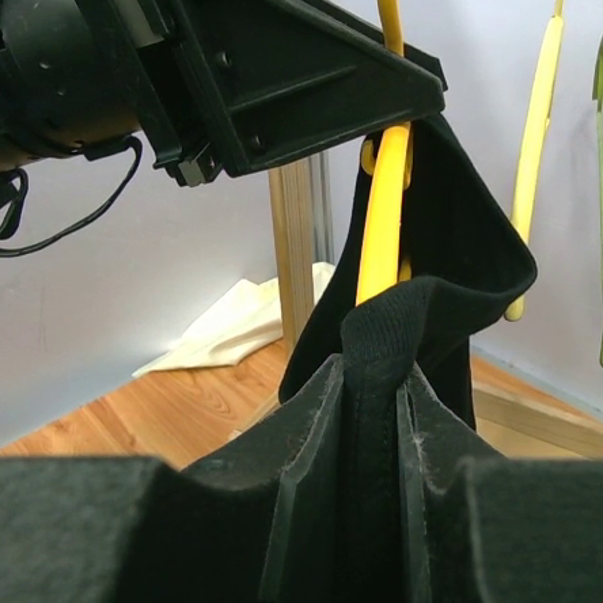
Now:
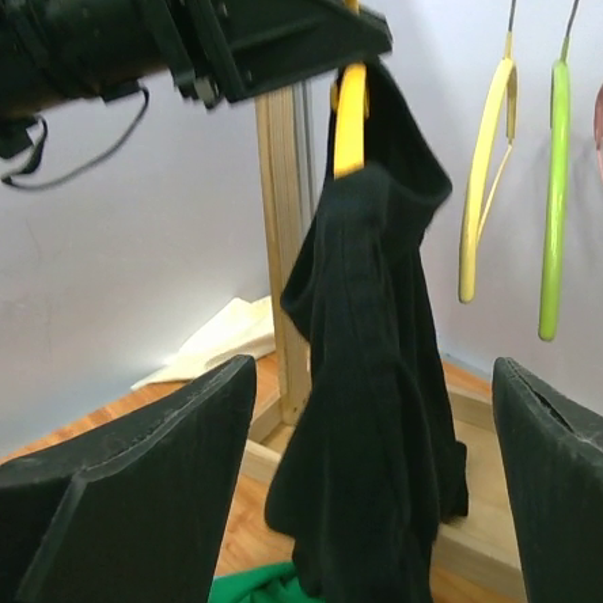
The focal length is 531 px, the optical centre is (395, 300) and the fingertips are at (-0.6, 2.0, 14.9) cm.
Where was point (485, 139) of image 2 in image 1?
[534, 132]
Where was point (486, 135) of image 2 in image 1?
[536, 126]
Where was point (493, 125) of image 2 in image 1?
[544, 112]
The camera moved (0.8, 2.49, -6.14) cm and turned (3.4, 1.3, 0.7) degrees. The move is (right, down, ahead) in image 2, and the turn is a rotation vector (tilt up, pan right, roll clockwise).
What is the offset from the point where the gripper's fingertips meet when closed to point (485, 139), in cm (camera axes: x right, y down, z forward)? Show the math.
Match in image 1: (534, 132)
Lens distortion: small
With the camera's turn undone = (534, 132) rotated by (-3.4, -1.3, -0.7) degrees = (517, 165)
Shift in x = 517 - 485 = 32 px
Pixels from centre = 517 - 395 = 122 px
Depth = (focal length · move right - pixels from centre · move ahead) / shift = (531 · 0.8 - 122 · (-6.14)) / 32 = (424.8 - (-749.08)) / 32 = 1173.88 / 32 = 36.7 cm
Right of the camera = (x - centre x) · depth / focal length = (485 - 395) · 36.7 / 531 = 6.2 cm
Down from the camera = (y - centre y) · depth / focal length = (139 - 300) · 36.7 / 531 = -11.1 cm
From the fingertips = (right, down, depth) - fingertips = (6.2, -11.1, 36.7) - (-0.6, 2.0, 14.9) = (6.8, -13.1, 21.8) cm
Between the fingers? no
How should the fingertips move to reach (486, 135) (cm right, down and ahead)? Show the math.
Match in image 1: (536, 126)
Lens distortion: small
With the camera's turn undone = (536, 126) rotated by (-3.4, -1.3, -0.7) degrees = (519, 160)
Shift in x = 519 - 486 = 33 px
Pixels from centre = 519 - 395 = 124 px
Depth = (focal length · move right - pixels from centre · move ahead) / shift = (531 · 0.8 - 124 · (-6.14)) / 33 = (424.8 - (-761.36)) / 33 = 1186.16 / 33 = 35.9 cm
Right of the camera = (x - centre x) · depth / focal length = (486 - 395) · 35.9 / 531 = 6.2 cm
Down from the camera = (y - centre y) · depth / focal length = (135 - 300) · 35.9 / 531 = -11.2 cm
From the fingertips = (right, down, depth) - fingertips = (6.2, -11.2, 35.9) - (-0.6, 2.0, 14.9) = (6.8, -13.2, 21.0) cm
Between the fingers? no
